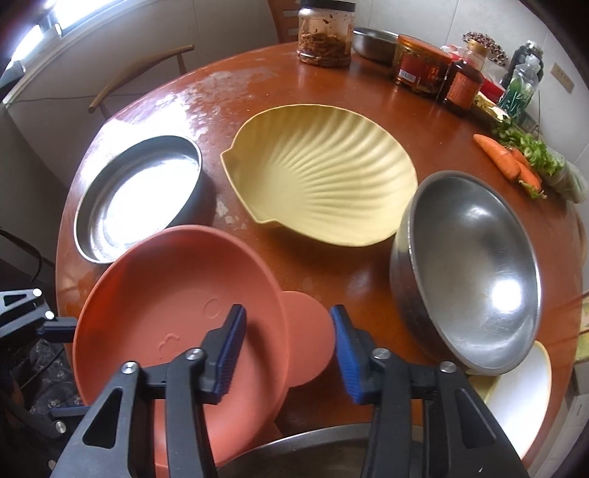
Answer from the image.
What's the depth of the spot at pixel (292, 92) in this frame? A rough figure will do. Approximately 10 inches.
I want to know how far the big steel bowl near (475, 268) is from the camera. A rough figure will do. Looks like 4 inches.
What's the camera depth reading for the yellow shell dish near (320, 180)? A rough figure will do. Roughly 7 inches from the viewpoint.
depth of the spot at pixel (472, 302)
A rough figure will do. The camera is 4 inches from the spot at pixel (472, 302).
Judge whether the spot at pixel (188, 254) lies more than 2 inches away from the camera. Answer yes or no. yes
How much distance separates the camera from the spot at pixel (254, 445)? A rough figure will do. Around 3 inches.
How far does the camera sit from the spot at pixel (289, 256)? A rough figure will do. Close to 6 inches.
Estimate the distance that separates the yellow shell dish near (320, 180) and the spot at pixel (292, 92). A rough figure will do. Best guess: 7 inches.
